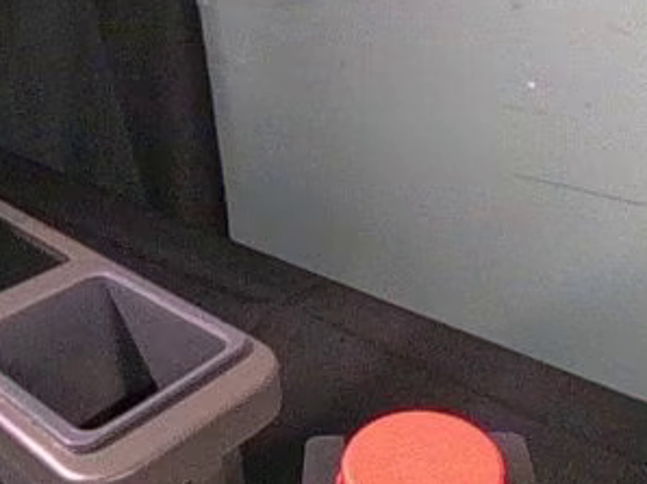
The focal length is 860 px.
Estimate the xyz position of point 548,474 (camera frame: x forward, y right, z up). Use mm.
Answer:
(399, 103, -105)

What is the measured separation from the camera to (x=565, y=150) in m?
0.739

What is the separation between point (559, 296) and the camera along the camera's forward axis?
0.815 m

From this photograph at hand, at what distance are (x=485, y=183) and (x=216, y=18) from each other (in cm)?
36.4

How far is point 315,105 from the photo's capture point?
90.9 cm

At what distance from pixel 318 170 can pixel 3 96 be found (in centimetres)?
35.0

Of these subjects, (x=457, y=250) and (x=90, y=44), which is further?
(x=90, y=44)

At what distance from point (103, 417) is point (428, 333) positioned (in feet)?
0.831

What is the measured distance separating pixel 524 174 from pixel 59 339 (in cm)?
59.4

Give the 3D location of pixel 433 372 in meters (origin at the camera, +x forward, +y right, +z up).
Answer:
(0.466, 0.059, -0.069)

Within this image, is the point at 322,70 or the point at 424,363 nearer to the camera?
the point at 424,363

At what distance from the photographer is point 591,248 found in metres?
0.767

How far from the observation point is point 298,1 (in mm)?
861

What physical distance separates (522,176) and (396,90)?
151 millimetres

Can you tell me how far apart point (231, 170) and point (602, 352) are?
481 mm

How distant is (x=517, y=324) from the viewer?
86.6 cm

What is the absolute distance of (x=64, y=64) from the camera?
0.939 metres

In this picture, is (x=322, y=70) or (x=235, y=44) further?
(x=235, y=44)

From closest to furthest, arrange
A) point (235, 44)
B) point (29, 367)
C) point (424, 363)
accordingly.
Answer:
point (29, 367) < point (424, 363) < point (235, 44)

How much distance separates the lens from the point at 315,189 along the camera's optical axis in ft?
3.174

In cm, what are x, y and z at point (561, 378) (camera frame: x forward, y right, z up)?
(45.3, 12.5, -7.1)

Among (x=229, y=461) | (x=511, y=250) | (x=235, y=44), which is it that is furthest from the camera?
(x=235, y=44)

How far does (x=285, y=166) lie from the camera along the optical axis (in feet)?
3.219
